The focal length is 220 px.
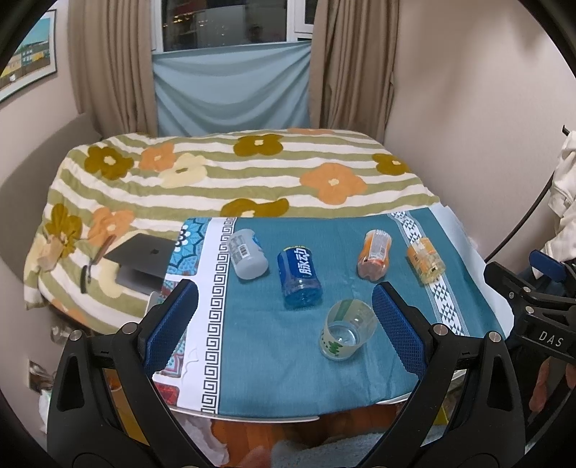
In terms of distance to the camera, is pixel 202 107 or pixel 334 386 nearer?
pixel 334 386

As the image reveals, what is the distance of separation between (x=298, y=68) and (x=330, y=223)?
1.298 meters

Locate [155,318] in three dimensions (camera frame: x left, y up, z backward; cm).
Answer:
(5.3, -3.9, -7.2)

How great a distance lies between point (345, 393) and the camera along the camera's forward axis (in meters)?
0.249

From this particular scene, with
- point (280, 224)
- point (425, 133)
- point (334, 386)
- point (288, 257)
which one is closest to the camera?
point (334, 386)

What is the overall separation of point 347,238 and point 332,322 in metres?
0.223

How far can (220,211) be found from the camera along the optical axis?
2.650ft

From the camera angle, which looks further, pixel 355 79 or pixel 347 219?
pixel 355 79

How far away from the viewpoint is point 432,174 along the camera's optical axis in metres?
1.027

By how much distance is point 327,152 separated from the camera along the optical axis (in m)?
1.114

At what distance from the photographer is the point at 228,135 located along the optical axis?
3.982ft

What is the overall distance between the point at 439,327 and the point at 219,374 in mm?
323

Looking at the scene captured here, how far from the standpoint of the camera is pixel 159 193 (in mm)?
869

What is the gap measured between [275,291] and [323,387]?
0.621ft

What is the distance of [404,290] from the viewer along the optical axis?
37.7cm

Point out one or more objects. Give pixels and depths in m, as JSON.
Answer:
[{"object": "yellow cup", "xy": [425, 259], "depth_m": 0.369}, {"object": "orange cup", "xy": [373, 255], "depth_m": 0.370}, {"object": "blue cup", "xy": [298, 276], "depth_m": 0.336}, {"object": "blue cloth", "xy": [251, 341], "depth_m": 0.313}, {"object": "white cup", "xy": [248, 253], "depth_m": 0.365}]

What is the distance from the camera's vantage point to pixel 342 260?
16.95 inches

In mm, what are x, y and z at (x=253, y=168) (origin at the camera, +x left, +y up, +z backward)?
(153, 242, -990)
